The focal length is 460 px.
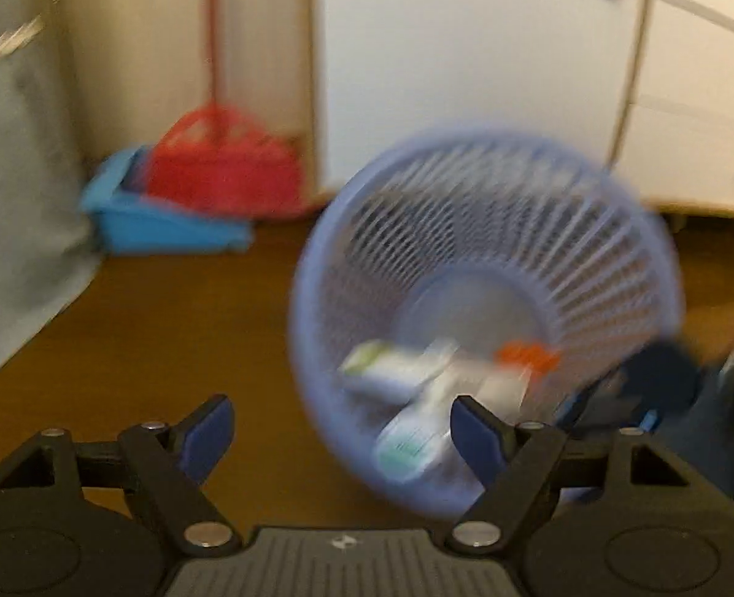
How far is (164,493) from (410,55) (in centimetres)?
46.4

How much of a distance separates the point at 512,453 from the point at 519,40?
469mm

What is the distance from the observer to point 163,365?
1.513ft

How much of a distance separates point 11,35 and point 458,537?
626mm

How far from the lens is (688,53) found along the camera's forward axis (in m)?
0.435

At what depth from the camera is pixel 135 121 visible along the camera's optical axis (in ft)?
2.159

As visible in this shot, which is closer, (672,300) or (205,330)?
(672,300)

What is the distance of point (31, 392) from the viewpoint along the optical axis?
1.357 ft

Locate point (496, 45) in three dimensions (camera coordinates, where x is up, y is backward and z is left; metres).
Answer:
(0.269, -0.425, -0.141)

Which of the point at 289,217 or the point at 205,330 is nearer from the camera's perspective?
the point at 205,330

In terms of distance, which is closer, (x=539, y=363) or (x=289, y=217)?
(x=539, y=363)

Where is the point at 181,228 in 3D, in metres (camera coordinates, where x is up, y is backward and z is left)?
(0.096, -0.591, 0.254)

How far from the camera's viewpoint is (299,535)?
2.42 inches

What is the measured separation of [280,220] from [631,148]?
0.517m

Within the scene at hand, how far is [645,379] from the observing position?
197 millimetres

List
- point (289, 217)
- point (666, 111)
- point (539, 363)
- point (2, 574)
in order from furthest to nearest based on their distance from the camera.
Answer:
1. point (289, 217)
2. point (666, 111)
3. point (539, 363)
4. point (2, 574)

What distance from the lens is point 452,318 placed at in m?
0.414

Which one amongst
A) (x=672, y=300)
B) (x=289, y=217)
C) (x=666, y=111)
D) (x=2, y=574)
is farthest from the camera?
(x=289, y=217)

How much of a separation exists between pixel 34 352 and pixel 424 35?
1.893 ft

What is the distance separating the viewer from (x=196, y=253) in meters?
0.610

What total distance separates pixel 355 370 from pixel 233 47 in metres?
0.566

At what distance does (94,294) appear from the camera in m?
0.539

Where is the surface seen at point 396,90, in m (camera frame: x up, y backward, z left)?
(0.219, -0.452, -0.033)
